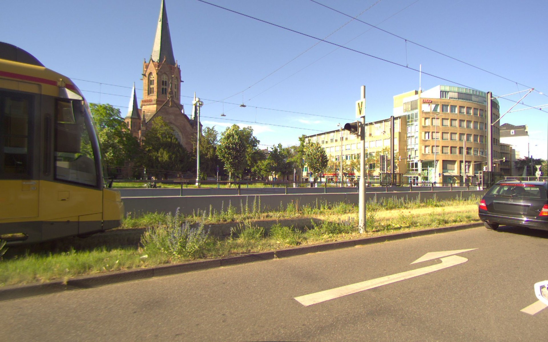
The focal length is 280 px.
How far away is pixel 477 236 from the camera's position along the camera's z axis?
7003 millimetres

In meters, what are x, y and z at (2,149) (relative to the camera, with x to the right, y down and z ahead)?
(-4.15, -0.35, 4.25)

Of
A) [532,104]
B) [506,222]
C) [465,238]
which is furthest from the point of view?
[532,104]

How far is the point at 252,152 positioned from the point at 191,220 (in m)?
63.9

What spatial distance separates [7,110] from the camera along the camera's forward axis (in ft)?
14.1

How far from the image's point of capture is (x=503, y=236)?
724 cm

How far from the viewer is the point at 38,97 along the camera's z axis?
14.3ft

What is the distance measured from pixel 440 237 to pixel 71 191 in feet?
26.1

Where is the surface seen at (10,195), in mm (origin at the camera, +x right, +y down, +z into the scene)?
(-4032, 323, 4265)

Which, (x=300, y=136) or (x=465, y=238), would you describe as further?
(x=300, y=136)

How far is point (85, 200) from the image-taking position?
5.45 m

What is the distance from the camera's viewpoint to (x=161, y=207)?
8.56 metres

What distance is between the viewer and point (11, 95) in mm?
4353

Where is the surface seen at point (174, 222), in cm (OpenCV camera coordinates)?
(-278, 131, 771)

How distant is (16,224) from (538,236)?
11.1 meters

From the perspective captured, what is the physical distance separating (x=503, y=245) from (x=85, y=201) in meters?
8.62

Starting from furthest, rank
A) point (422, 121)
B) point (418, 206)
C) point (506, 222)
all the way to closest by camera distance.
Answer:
point (422, 121)
point (418, 206)
point (506, 222)

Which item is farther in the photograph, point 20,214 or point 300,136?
point 300,136

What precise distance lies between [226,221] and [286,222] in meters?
1.82

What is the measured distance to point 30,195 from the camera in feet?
14.6

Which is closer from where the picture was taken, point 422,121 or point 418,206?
point 418,206

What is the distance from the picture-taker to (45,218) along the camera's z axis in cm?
456

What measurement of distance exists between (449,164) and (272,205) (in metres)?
79.5
